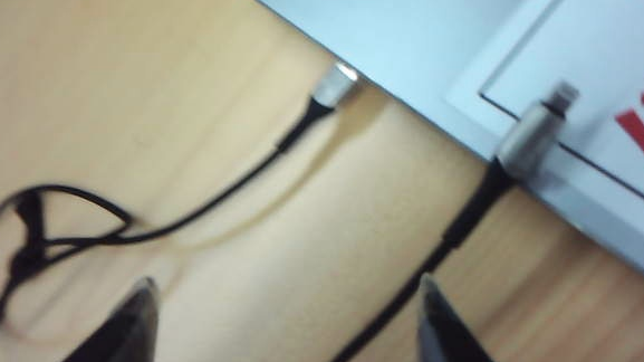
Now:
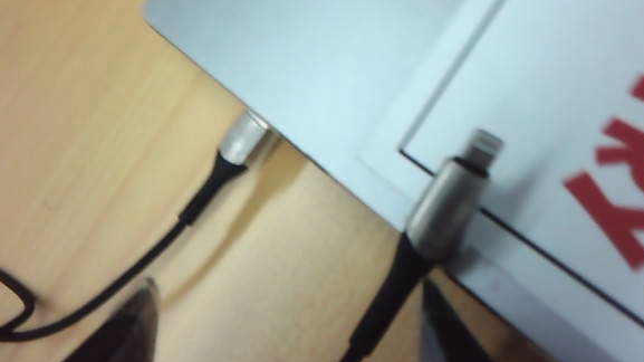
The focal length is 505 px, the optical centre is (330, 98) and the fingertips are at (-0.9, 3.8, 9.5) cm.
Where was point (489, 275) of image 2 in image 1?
[563, 191]
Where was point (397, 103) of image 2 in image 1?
[478, 58]
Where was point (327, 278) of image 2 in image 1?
[401, 197]
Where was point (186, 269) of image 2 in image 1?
[275, 192]
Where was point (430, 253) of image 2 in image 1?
[517, 173]
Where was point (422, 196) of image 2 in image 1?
[510, 129]
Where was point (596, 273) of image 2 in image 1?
[638, 181]
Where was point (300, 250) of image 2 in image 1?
[378, 176]
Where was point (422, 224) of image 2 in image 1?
[512, 150]
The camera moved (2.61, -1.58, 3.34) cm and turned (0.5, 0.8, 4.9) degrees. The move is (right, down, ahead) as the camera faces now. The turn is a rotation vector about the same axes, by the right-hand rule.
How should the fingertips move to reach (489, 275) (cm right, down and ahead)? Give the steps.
In image 1: (563, 191)
Lens distortion: small
Without the rotation = (563, 191) rotated by (-0.5, -0.8, -4.9) degrees = (562, 175)
Disparity in y = 175 - 275 = -100 px
Pixels from centre = 175 - 98 = 77 px
Depth = (focal length × move down - pixels from centre × move ahead) / disparity = (505 × (-1.58) - 77 × 3.34) / (-100) = (-797.9 - 257.18) / (-100) = -1055.08 / (-100) = 10.6 cm
Right of the camera = (x - centre x) × depth / focal length = (489 - 330) × 10.6 / 505 = 3.3 cm
Down from the camera = (y - centre y) × depth / focal length = (275 - 98) × 10.6 / 505 = 3.7 cm
From the fingertips = (right, down, depth) - fingertips = (3.3, 3.7, 10.6) - (-0.9, 3.8, 9.5) = (4.2, -0.1, 1.1) cm
If I closed now, would that point be between the fingertips? maybe
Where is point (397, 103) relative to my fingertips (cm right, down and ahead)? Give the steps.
In image 1: (478, 58)
Lens distortion: small
Without the rotation = (478, 58) rotated by (-0.5, -0.8, -4.9) degrees = (467, 50)
Disparity in x = 467 - 397 = 70 px
Pixels from centre = 467 - 330 = 137 px
Depth = (focal length × move right - pixels from centre × move ahead) / disparity = (505 × 2.61 - 137 × 3.34) / 70 = (1318.05 - 457.58) / 70 = 860.47 / 70 = 12.3 cm
Right of the camera = (x - centre x) × depth / focal length = (397 - 330) × 12.3 / 505 = 1.6 cm
Down from the camera = (y - centre y) × depth / focal length = (103 - 98) × 12.3 / 505 = 0.1 cm
From the fingertips = (right, down, depth) - fingertips = (1.6, 0.1, 12.3) - (-0.9, 3.8, 9.5) = (2.5, -3.7, 2.8) cm
If I closed now, would that point be between the fingertips? no
